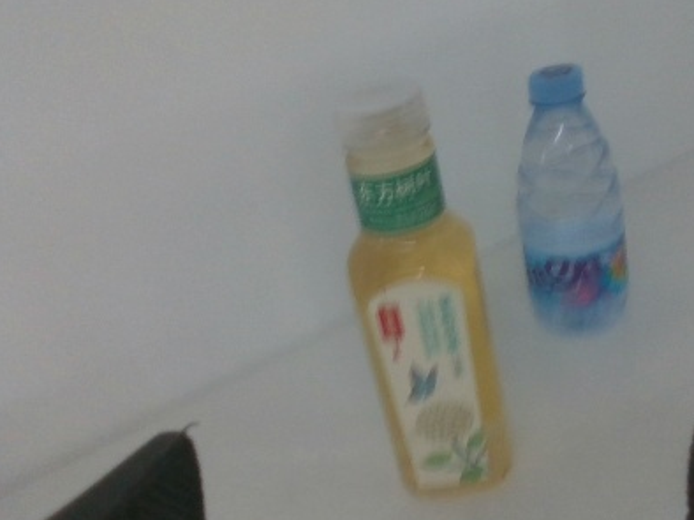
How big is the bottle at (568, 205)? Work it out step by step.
Physical span ≈ 16.4 cm
Edges: (552, 65), (583, 329)
Span in the image = √((583 - 552)² + (329 - 65)²) = 266 px
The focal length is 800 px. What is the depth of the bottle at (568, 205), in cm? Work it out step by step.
Depth = focal length × physical span / span in the image = 800 × 16.4 / 266 = 49.3 cm
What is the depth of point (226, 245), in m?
0.528
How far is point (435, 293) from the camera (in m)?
0.354
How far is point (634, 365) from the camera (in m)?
0.481
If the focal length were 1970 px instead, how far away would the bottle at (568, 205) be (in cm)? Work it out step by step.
Depth = focal length × physical span / span in the image = 1970 × 16.4 / 266 = 121.5 cm
